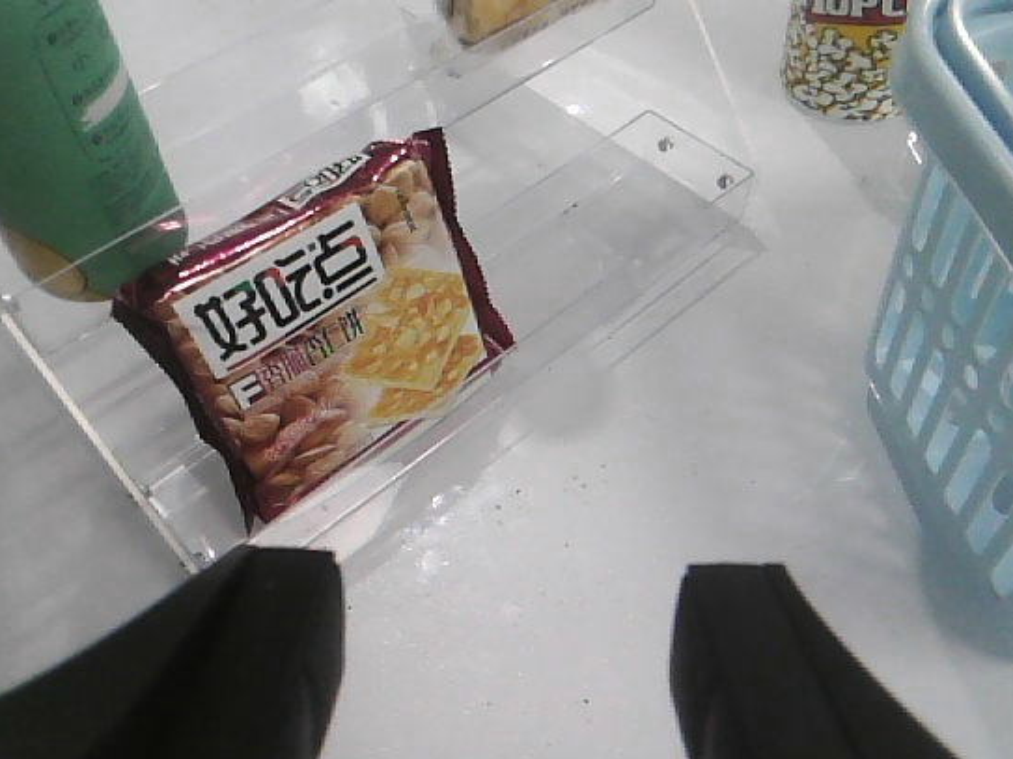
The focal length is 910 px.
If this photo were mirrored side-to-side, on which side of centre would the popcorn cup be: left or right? left
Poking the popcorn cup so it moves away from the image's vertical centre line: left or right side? left
